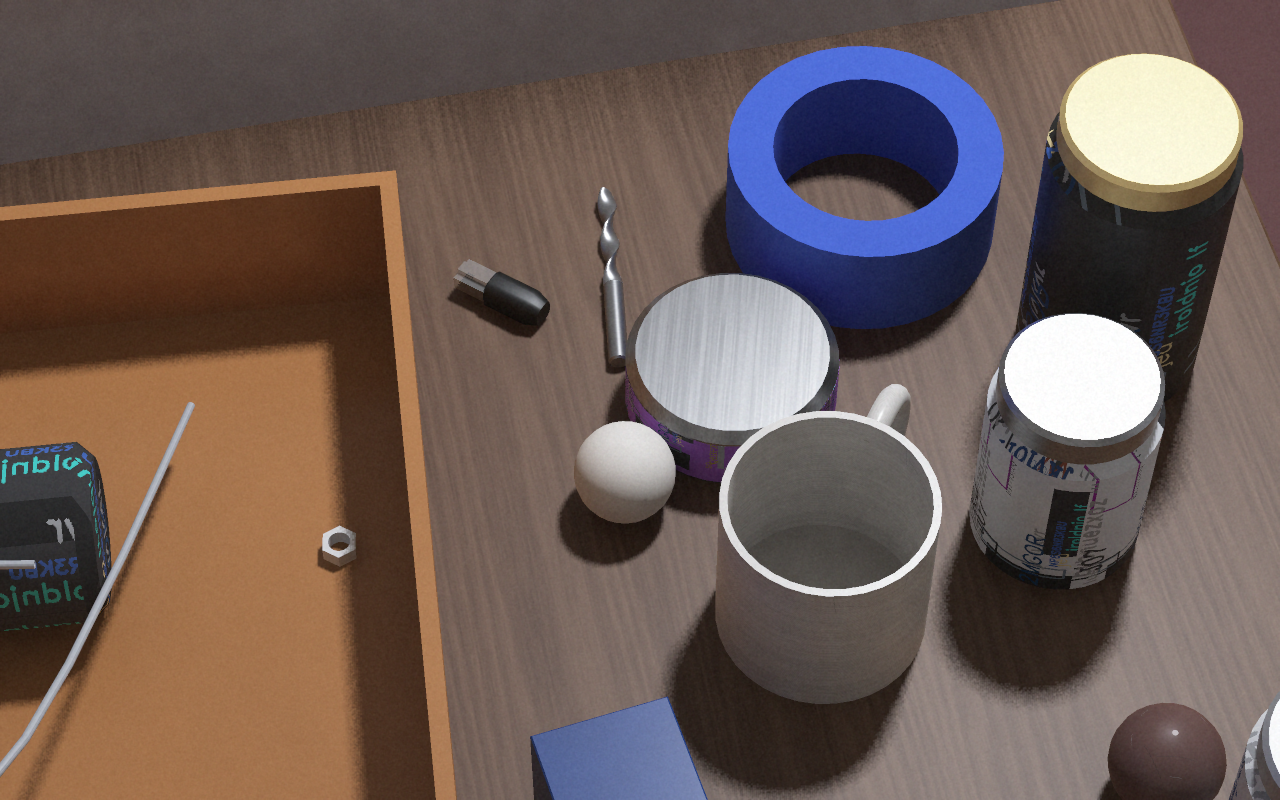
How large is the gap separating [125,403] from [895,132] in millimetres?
342

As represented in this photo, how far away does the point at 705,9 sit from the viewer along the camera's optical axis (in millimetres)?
1460

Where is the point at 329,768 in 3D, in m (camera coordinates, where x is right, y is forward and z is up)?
(-0.115, 1.130, -0.137)

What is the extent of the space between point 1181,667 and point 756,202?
0.827 ft

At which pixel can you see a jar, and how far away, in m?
[1136, 203], 1.116 m

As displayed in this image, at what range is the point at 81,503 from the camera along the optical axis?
1121 mm

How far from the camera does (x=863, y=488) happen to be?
1.164 m

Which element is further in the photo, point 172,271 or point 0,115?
point 0,115

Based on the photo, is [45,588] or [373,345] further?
[373,345]

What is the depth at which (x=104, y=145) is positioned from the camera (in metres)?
1.450

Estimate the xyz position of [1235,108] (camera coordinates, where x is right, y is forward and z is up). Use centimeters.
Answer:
(22.2, 113.1, 10.8)

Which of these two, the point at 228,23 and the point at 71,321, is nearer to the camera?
the point at 71,321

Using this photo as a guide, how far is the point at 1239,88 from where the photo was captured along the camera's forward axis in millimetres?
2577

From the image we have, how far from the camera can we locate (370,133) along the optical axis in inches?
51.73

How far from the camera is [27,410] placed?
1.225m

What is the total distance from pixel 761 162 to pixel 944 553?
0.180 m

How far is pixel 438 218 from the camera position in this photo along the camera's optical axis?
4.220 ft

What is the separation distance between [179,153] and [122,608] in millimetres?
231
